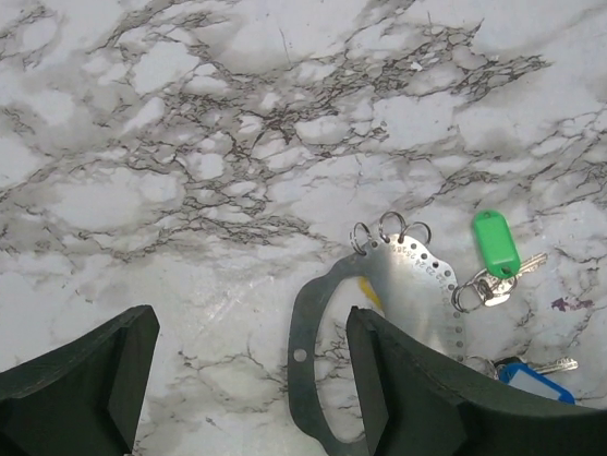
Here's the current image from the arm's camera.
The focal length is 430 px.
Prompt: right or left: the blue key tag seen at 518,375 position relative to gripper in the photo?
Response: Right.

Prompt: Along the horizontal axis, is the end effector left of the green key seen at 498,248? Yes or no?
Response: Yes.

Prompt: For moving the green key seen at 498,248 to the blue key tag seen at 518,375, state the direction in the image: up or down.
Response: Down.

Prompt: With a forward move of 30 mm, do the fingertips end up beyond where they'd be level with the blue key tag seen at 518,375? Yes or no?
Response: No.

